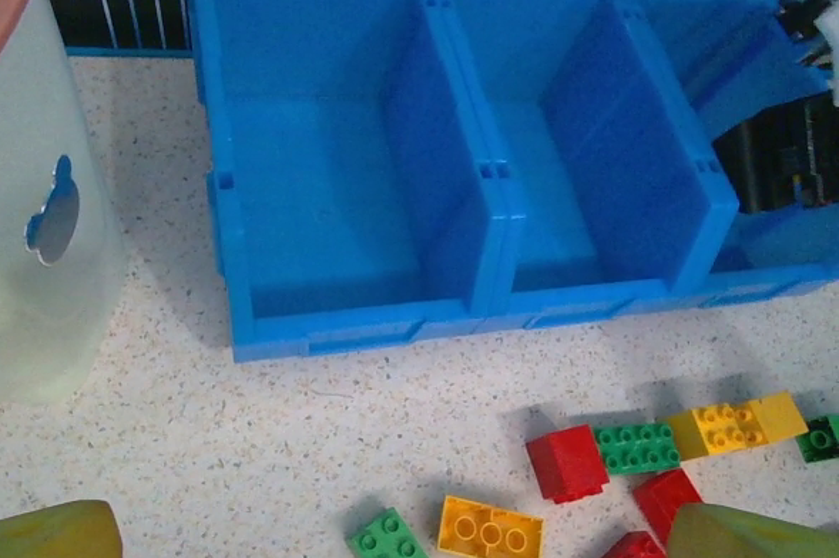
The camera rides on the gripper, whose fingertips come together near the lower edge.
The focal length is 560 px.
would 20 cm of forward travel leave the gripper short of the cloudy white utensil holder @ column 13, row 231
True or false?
False.

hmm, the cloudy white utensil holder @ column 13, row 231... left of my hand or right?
From what I can see, left.

